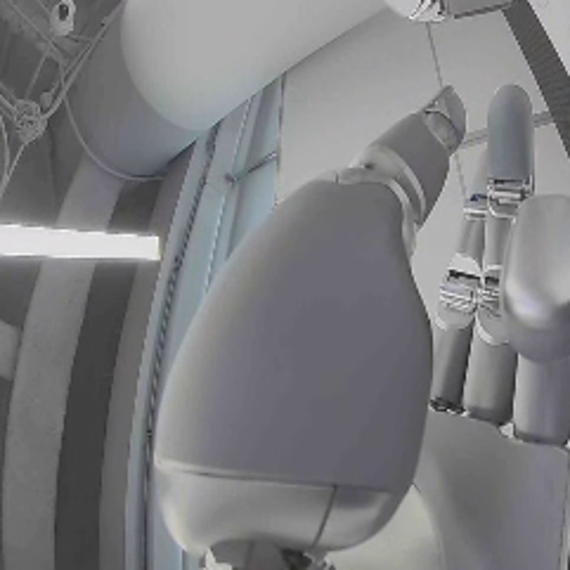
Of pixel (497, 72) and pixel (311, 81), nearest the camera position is pixel (497, 72).
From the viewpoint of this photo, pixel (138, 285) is 1.75 m away.
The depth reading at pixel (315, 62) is 1.62 m.
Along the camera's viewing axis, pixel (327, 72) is 1.51 m out.
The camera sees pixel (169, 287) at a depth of 1.68 m.
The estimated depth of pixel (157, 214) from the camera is 1.92 m.
